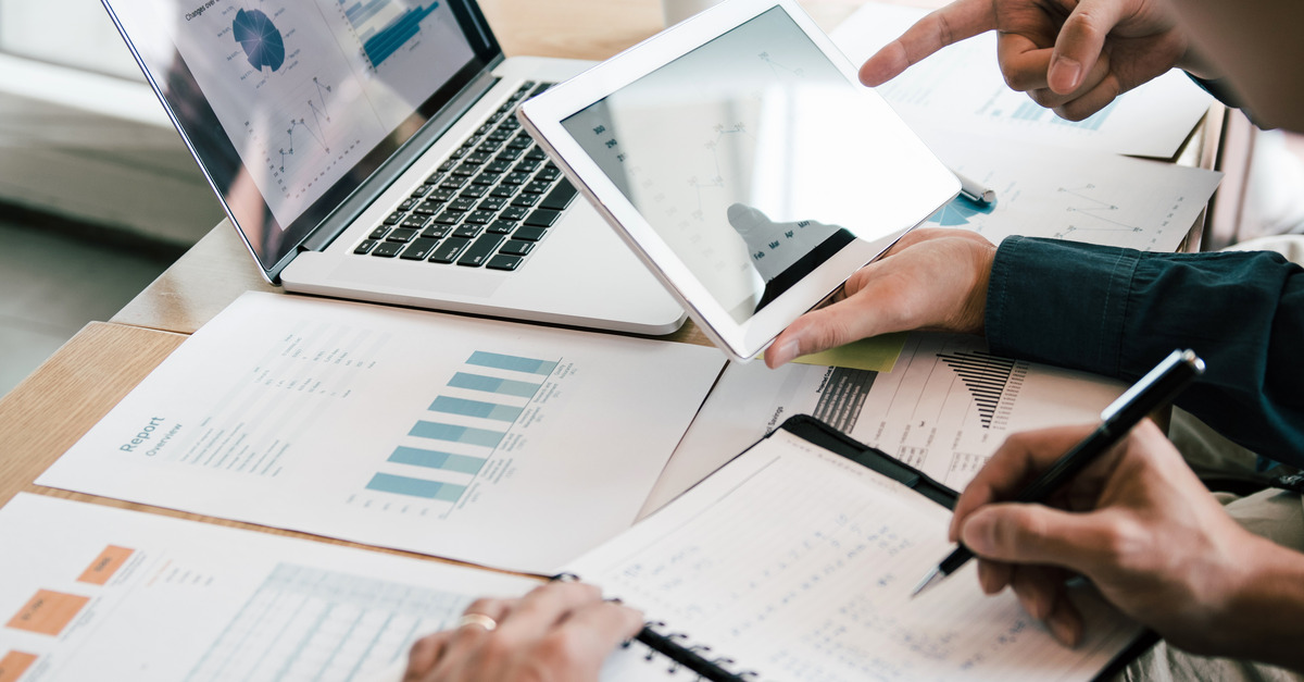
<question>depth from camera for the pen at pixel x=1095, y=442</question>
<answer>About 51.3 cm.</answer>
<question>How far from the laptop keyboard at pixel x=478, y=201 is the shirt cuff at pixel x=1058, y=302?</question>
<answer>That's roughly 37.1 cm.</answer>
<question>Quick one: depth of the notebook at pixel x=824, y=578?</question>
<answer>Around 55.2 cm.</answer>
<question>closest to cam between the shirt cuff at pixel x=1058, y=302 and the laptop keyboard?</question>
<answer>That's the shirt cuff.</answer>
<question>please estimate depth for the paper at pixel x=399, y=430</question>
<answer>About 67.2 cm.</answer>
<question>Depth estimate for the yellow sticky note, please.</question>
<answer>About 68.4 cm from the camera.</answer>
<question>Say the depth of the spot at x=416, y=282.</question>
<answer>Approximately 76.7 cm.</answer>
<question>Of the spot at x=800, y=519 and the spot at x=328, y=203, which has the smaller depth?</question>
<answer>Going with the spot at x=800, y=519.</answer>
